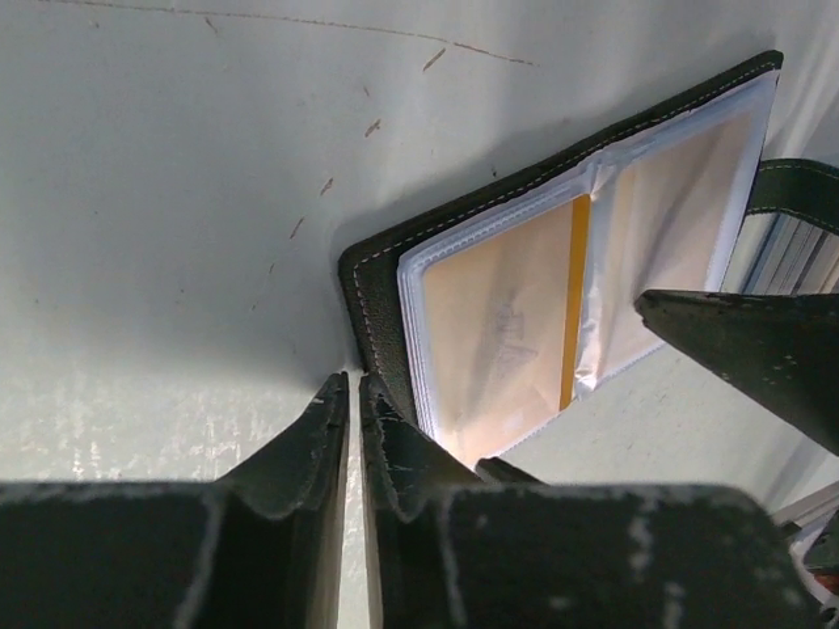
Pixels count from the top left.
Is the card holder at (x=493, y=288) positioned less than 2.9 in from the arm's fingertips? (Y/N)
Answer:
Y
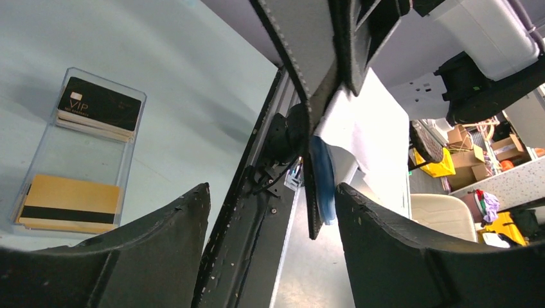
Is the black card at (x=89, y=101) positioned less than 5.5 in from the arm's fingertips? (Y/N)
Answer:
N
